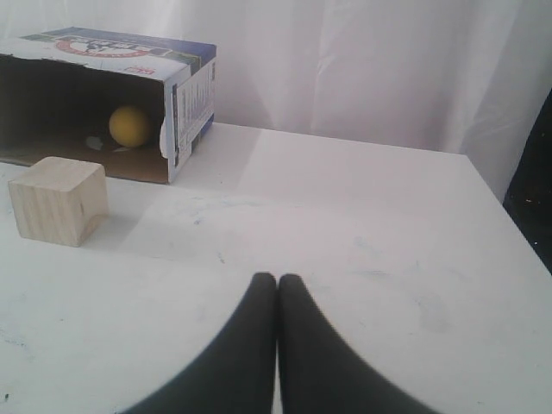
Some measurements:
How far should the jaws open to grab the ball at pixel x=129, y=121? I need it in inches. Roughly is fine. 2 in
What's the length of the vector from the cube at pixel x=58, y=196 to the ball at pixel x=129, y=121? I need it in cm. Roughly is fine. 22 cm
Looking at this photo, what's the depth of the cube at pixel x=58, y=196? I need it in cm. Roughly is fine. 38 cm
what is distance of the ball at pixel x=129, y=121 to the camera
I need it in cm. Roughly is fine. 58 cm
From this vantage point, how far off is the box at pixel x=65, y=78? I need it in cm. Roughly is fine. 65 cm
